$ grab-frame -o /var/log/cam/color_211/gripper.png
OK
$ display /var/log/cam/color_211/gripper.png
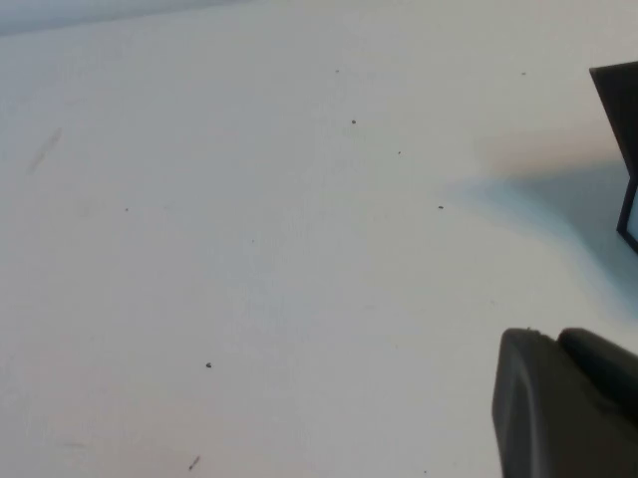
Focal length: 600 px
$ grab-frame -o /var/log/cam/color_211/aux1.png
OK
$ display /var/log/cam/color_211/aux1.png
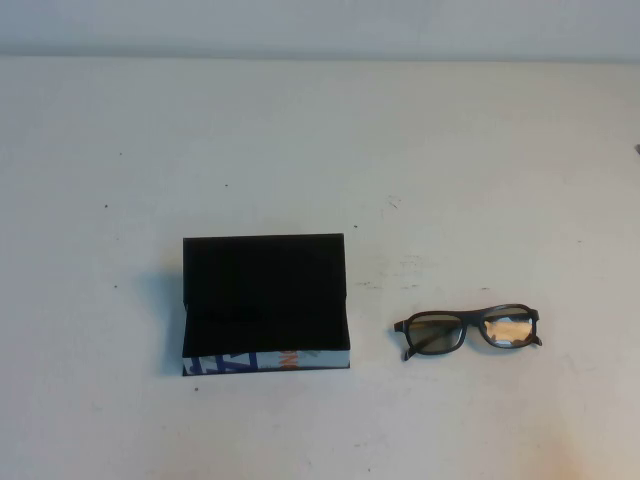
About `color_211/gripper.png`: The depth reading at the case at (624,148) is twelve inches.
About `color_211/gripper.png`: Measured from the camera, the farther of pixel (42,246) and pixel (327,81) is pixel (327,81).
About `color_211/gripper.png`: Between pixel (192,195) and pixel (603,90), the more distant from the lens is pixel (192,195).
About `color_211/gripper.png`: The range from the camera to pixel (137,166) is nineteen inches.
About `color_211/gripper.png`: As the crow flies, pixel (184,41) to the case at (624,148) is nineteen inches.
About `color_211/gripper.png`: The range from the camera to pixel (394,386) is twelve inches.
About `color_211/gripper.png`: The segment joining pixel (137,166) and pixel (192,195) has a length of three inches.
